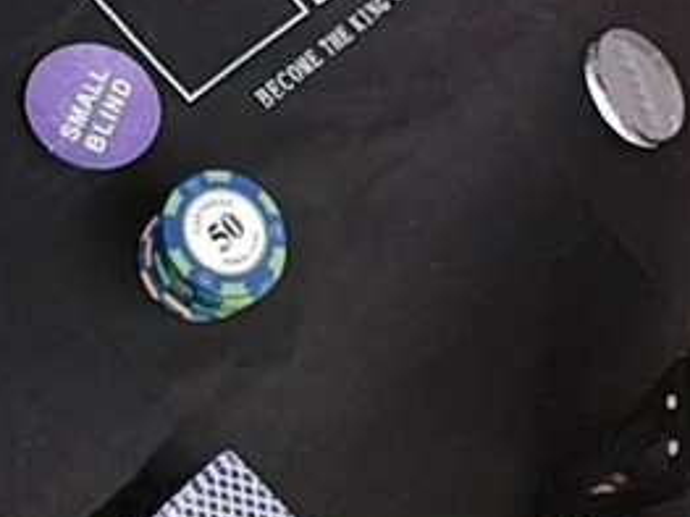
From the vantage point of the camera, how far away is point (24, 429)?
0.820 feet

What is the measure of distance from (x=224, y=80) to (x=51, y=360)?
122mm

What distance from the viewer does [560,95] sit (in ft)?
1.31

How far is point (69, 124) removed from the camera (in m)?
0.28

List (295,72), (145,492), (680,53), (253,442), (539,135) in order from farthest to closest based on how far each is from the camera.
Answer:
(680,53)
(539,135)
(295,72)
(253,442)
(145,492)

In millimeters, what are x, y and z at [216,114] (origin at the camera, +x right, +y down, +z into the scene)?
(-45, -51, 312)

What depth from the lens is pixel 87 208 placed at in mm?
279

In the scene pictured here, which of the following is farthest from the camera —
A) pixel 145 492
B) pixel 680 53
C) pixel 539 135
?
pixel 680 53

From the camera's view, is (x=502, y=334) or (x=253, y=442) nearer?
(x=253, y=442)

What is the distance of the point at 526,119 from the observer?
0.38m

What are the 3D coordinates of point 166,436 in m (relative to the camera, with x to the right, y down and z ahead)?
(-0.054, 0.056, 0.270)

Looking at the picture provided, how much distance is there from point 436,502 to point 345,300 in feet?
0.26

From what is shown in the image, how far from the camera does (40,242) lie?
10.58 inches

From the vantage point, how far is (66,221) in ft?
0.90

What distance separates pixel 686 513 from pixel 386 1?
0.763 feet

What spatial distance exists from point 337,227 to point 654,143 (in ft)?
0.62

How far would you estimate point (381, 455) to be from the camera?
0.998 ft

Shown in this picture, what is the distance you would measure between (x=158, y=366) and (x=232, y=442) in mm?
34

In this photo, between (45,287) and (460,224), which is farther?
(460,224)

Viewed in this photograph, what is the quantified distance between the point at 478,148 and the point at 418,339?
0.293 feet

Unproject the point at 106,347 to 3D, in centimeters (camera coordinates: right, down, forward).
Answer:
(-7.3, 2.8, 26.9)

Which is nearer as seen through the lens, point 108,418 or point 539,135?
point 108,418

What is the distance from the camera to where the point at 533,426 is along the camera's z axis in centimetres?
33.8
